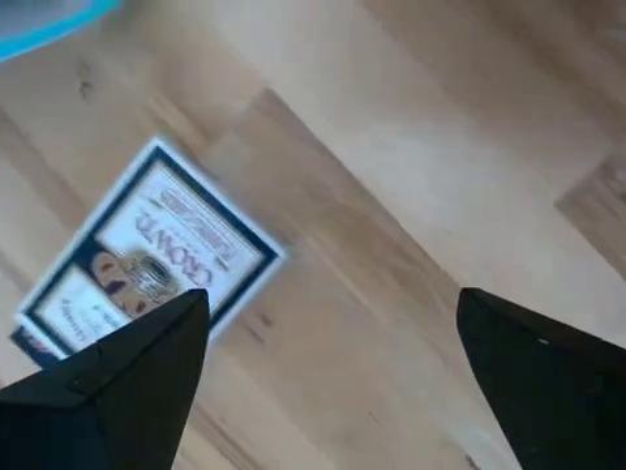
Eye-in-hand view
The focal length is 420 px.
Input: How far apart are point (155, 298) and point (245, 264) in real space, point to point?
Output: 3.6 cm
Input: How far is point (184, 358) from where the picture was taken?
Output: 8.7 cm
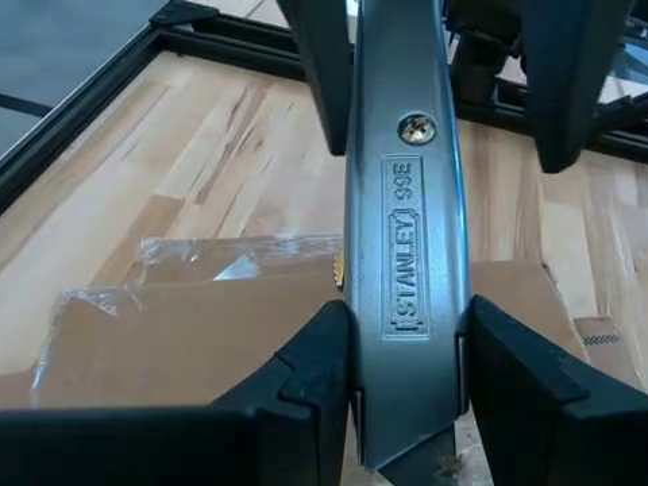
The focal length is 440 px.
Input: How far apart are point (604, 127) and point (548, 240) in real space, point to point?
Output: 17.9 cm
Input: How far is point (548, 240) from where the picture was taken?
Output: 39.6 cm
